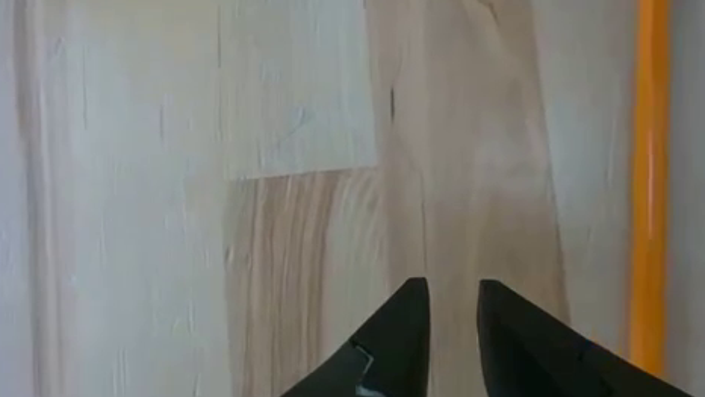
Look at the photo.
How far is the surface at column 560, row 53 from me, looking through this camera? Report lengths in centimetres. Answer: 12.1
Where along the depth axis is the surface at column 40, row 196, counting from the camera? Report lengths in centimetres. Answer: 14.9
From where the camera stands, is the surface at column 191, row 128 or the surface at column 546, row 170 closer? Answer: surface at column 546, row 170
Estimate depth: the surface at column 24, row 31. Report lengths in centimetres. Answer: 15.7
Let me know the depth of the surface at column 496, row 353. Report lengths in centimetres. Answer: 8.3
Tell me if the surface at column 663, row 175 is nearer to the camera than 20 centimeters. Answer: yes
